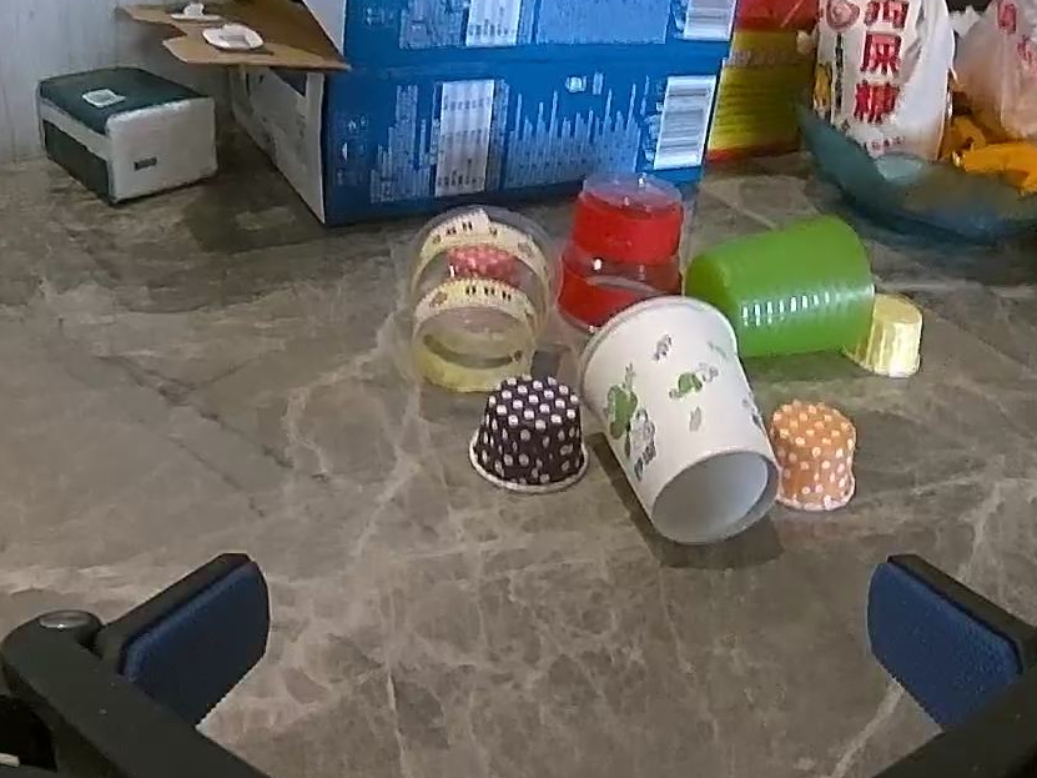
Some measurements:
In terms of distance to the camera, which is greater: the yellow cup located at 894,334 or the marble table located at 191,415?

yellow cup

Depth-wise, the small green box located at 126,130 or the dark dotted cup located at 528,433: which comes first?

dark dotted cup

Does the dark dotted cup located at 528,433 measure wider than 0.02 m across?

yes

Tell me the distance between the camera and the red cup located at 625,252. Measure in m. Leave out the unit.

0.473

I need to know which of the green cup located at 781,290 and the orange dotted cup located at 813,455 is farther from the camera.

green cup

